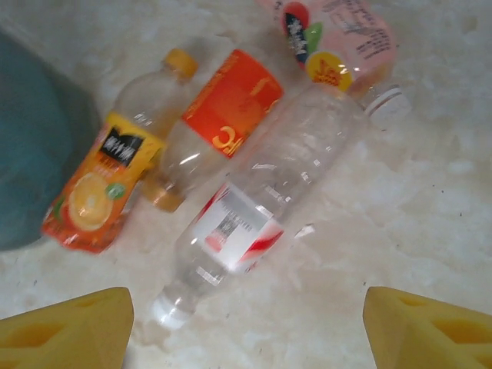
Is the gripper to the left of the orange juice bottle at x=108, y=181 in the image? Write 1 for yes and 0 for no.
0

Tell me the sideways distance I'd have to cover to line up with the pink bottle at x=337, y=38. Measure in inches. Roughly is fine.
Right: 3 inches

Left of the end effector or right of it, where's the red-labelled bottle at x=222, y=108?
Left

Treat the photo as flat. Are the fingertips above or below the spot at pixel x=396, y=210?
Below

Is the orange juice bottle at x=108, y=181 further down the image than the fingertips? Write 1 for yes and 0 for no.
0

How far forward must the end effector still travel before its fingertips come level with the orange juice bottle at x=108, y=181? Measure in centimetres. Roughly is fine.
17 centimetres

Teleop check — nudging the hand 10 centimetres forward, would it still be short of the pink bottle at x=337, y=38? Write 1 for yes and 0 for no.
1

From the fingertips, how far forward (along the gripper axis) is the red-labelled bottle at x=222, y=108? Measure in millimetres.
177 millimetres

